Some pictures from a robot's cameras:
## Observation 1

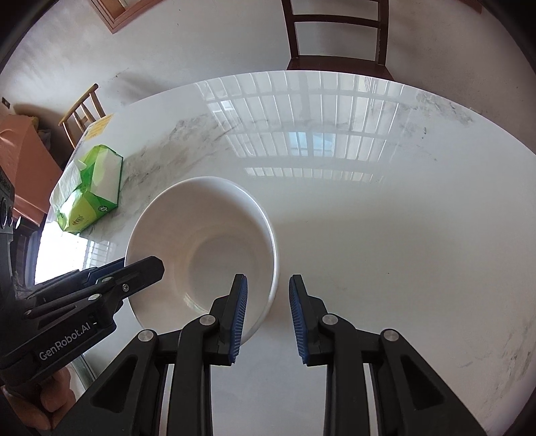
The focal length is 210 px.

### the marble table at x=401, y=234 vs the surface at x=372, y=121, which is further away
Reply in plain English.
As for the marble table at x=401, y=234 and the surface at x=372, y=121, the farther away is the surface at x=372, y=121.

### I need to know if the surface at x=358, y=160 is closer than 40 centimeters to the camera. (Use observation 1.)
Yes.

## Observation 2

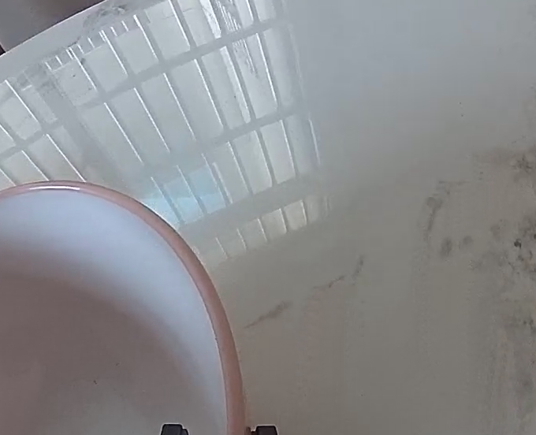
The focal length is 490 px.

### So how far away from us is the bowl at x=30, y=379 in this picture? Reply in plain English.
The bowl at x=30, y=379 appears at a camera distance of 15.5 centimeters.

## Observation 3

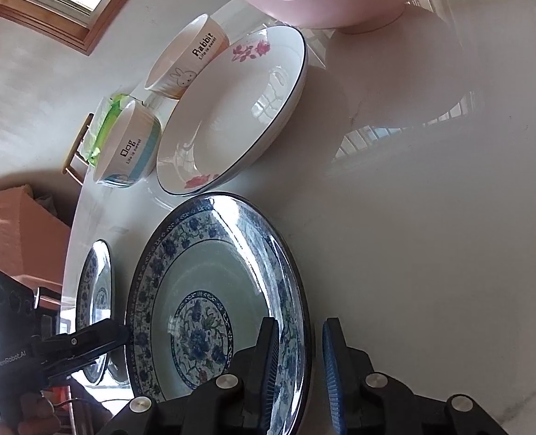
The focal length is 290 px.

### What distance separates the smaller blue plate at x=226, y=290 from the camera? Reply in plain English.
The range from the camera to the smaller blue plate at x=226, y=290 is 17.6 centimeters.

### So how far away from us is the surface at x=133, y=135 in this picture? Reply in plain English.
The photo places the surface at x=133, y=135 at a depth of 28.4 centimeters.

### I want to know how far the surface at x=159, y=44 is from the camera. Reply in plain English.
The z-distance from the camera to the surface at x=159, y=44 is 102.7 centimeters.

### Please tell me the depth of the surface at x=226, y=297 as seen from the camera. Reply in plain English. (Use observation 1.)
The surface at x=226, y=297 is at a depth of 9.8 centimeters.

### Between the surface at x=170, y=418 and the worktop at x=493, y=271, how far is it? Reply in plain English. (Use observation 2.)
In the real scene, the worktop at x=493, y=271 and the surface at x=170, y=418 are separated by 13.8 centimeters, point to point.

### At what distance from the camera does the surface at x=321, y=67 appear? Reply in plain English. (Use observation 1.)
From where the picture was taken, the surface at x=321, y=67 is about 50.7 centimeters away.

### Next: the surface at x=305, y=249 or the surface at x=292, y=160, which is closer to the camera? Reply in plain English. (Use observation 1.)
Checking the surface at x=305, y=249 against the surface at x=292, y=160, the one with less depth is the surface at x=305, y=249.

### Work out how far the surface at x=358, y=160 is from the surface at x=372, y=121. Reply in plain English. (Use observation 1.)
The distance of the surface at x=358, y=160 from the surface at x=372, y=121 is about 6.4 centimeters.

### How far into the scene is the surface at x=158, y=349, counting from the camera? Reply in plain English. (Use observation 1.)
Relative to the camera, the surface at x=158, y=349 sits at a depth of 6.3 centimeters.

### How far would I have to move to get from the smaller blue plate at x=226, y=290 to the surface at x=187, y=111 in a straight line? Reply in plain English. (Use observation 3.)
In the real scene, the smaller blue plate at x=226, y=290 and the surface at x=187, y=111 are separated by 19.5 centimeters, point to point.

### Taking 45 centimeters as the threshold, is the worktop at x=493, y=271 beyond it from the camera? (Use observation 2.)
No.

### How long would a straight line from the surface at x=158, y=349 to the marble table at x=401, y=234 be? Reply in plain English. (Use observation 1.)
From the surface at x=158, y=349 to the marble table at x=401, y=234 it is 18.4 centimeters.

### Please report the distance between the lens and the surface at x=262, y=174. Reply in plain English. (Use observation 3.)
From where the picture was taken, the surface at x=262, y=174 is about 19.7 centimeters away.

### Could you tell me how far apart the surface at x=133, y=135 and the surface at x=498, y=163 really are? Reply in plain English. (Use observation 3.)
In the real scene, the surface at x=133, y=135 and the surface at x=498, y=163 are separated by 32.1 centimeters, point to point.

